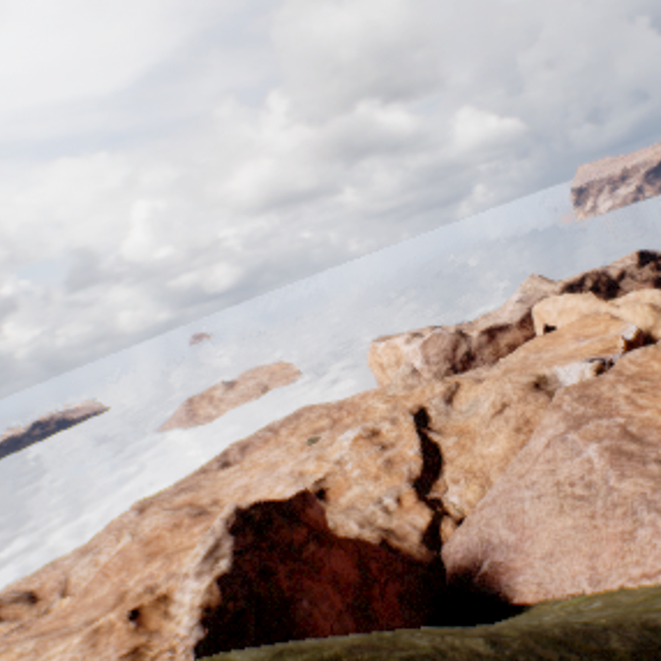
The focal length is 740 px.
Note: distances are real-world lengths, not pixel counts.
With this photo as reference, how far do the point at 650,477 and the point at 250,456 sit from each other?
50233 millimetres

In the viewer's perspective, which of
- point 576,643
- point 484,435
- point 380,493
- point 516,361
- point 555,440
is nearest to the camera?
point 576,643

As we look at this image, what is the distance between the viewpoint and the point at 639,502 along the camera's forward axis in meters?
29.3

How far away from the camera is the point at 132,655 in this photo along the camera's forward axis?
2114cm

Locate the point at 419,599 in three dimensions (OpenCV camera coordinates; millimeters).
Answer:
(4247, 12201, 33647)

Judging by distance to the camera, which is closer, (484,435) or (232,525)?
(232,525)

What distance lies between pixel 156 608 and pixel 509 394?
3194 cm

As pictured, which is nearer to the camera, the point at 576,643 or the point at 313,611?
the point at 576,643

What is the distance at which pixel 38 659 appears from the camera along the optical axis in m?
23.0

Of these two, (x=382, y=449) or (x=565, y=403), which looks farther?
(x=382, y=449)

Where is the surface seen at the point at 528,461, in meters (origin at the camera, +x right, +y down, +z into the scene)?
(11.16, 7.37, 40.15)

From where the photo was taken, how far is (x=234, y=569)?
24.7 meters

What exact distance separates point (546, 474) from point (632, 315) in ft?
132

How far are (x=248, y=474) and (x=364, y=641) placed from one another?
4725 cm

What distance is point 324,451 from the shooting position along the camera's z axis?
59506mm

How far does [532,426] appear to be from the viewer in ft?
150

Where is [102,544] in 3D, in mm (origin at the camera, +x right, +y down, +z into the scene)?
(-14719, 14455, 53883)

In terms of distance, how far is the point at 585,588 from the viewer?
1127 inches

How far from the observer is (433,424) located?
5724 cm

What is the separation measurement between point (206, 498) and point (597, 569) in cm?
3437

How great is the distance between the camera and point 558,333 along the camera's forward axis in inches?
2784

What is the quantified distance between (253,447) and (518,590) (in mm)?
49043

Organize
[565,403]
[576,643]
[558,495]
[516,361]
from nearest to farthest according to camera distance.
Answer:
[576,643], [558,495], [565,403], [516,361]
